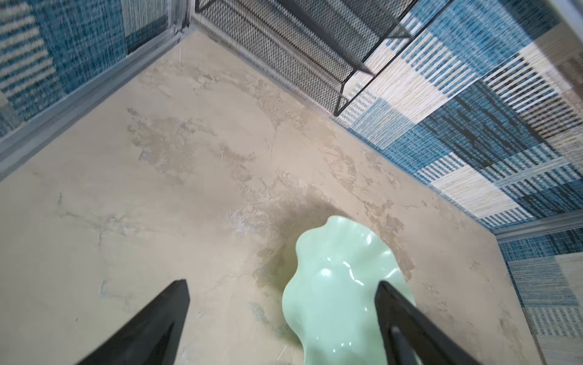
How far in front of the end effector tip, along its axis, is the mint-green fruit bowl near (345, 260) in inches?
=> ~7.8 inches
Would you say the mint-green fruit bowl near (345, 260) is left or right of the gripper?
=> right
